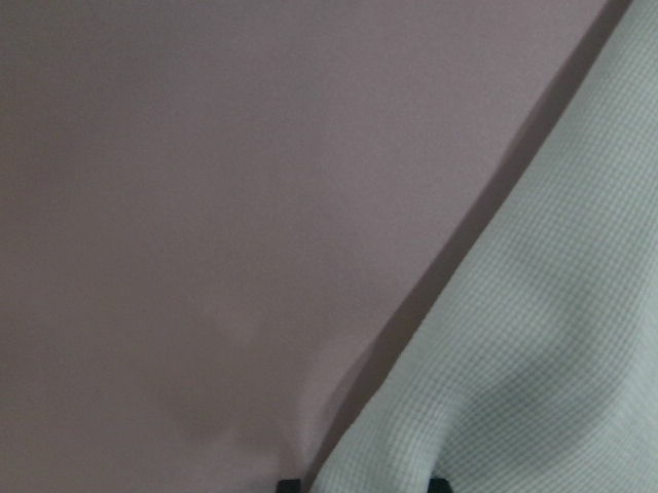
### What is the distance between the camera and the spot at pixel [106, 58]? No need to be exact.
The camera is 15 cm from the spot at pixel [106, 58].

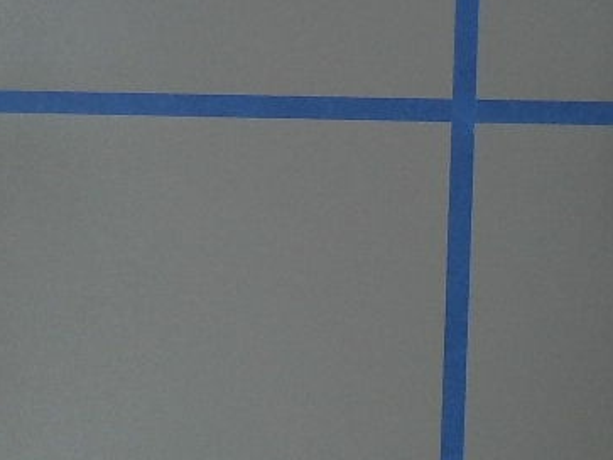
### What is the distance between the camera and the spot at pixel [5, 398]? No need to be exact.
The camera is 36 cm from the spot at pixel [5, 398].

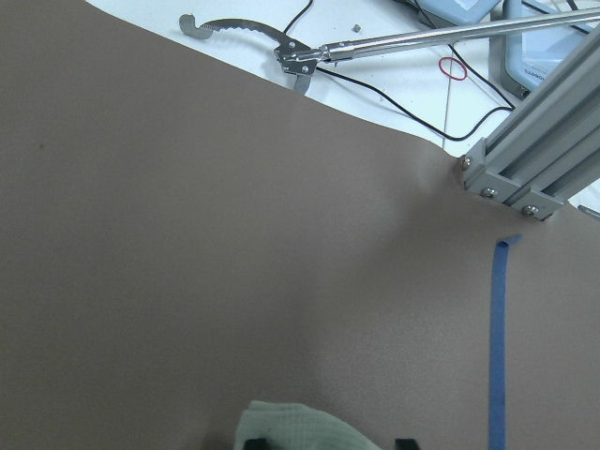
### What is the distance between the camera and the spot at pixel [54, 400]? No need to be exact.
The camera is 18 cm from the spot at pixel [54, 400].

